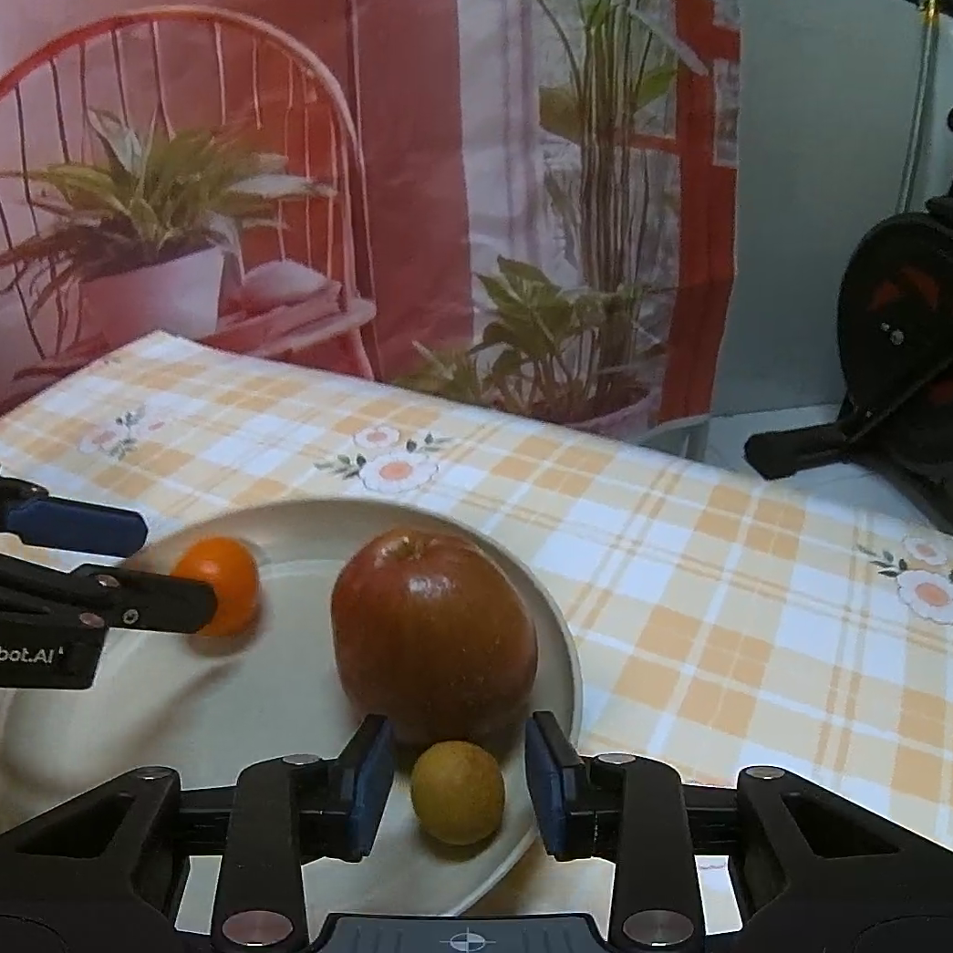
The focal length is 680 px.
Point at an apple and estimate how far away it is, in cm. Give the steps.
Position in the image: (432, 629)
Endpoints: (425, 530), (443, 740)
Size in pixels = sqrt((443 - 425)**2 + (740 - 530)**2) = 211 px
Actual size ~ 6.1 cm
Depth = focal length * actual size / size in pixels = 680 * 6.1 / 211 = 19.7 cm
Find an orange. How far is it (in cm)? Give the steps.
Position in the image: (224, 563)
Endpoints: (202, 540), (241, 631)
Size in pixels = sqrt((241 - 202)**2 + (631 - 540)**2) = 99 px
Actual size ~ 3.8 cm
Depth = focal length * actual size / size in pixels = 680 * 3.8 / 99 = 26.1 cm
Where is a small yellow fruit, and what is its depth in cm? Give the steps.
Position in the image: (457, 790)
Endpoints: (410, 793), (504, 793)
Size in pixels = 504 - 410 = 94 px
Actual size ~ 2.6 cm
Depth = focal length * actual size / size in pixels = 680 * 2.6 / 94 = 18.8 cm
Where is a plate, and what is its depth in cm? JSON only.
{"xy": [199, 707], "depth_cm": 22.7}
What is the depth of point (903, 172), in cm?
101.1
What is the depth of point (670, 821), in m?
0.078
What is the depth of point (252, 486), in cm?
34.2
